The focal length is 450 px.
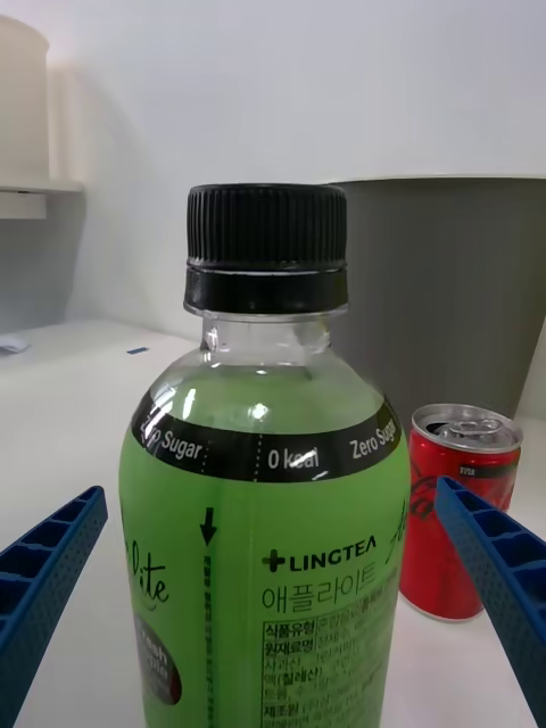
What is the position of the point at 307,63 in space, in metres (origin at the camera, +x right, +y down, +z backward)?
(0.044, -0.367, -0.537)

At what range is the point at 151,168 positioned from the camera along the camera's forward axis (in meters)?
0.742

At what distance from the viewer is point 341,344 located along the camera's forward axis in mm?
341

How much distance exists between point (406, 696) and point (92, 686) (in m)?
0.141

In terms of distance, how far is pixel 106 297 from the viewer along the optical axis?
2.950ft

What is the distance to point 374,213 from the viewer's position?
0.287m

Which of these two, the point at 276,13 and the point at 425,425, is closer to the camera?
the point at 425,425

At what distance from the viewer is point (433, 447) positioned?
212 mm

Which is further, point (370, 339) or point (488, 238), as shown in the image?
point (370, 339)

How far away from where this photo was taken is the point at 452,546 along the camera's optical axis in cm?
21.7

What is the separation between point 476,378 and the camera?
31.2 centimetres

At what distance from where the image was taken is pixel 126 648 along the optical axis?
21.8 cm

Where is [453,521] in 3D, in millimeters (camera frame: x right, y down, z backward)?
(55, 47, -134)

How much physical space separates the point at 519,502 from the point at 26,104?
38.31 inches

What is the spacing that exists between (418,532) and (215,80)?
2.118 feet

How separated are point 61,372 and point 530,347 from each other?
0.556 metres

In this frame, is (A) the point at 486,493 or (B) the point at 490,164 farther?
(B) the point at 490,164

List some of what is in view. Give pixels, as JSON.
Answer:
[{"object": "bottle", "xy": [266, 535]}]
